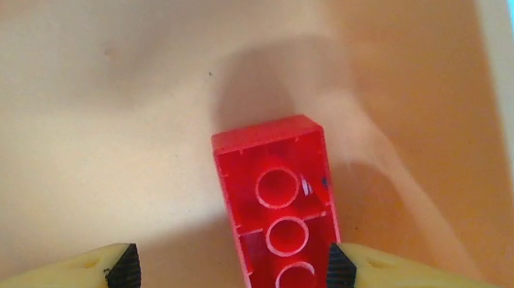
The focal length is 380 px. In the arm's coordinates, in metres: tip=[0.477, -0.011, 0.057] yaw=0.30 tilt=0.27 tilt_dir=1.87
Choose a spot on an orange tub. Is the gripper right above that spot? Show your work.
Orange tub: pixel (67, 124)
Spot straight below the gripper: (234, 229)
Error right in the picture ~ -0.056 m
Error up in the picture ~ 0.027 m
Picture right, in the arm's axes = (cos(yaw), sin(yaw)) = (cos(0.30), sin(0.30)) = (0.955, 0.296)
Picture up, in the arm's axes = (-sin(yaw), cos(yaw)) = (-0.296, 0.955)
Move = error right * picture right + error up * picture up = -0.056 * (0.955, 0.296) + 0.027 * (-0.296, 0.955) = (-0.061, 0.009) m
New position = tip + move = (0.477, -0.011) + (-0.061, 0.009) = (0.416, -0.002) m
Distance to move = sqrt((-0.061)**2 + 0.009**2) = 0.062 m
Lined up (within 0.02 m)? 0.062 >= 0.02, so no
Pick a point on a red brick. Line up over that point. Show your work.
Red brick: pixel (277, 221)
Spot straight below the gripper: (234, 229)
Error right in the picture ~ 0.012 m
Error up in the picture ~ 0.002 m
Picture right, in the arm's axes = (cos(yaw), sin(yaw)) = (cos(0.30), sin(0.30)) = (0.955, 0.296)
Picture up, in the arm's axes = (-sin(yaw), cos(yaw)) = (-0.296, 0.955)
Move = error right * picture right + error up * picture up = 0.012 * (0.955, 0.296) + 0.002 * (-0.296, 0.955) = (0.011, 0.005) m
New position = tip + move = (0.477, -0.011) + (0.011, 0.005) = (0.488, -0.006) m
Distance to move = sqrt(0.011**2 + 0.005**2) = 0.012 m
Lined up to begin with (within 0.02 m)? 0.012 < 0.02, so yes
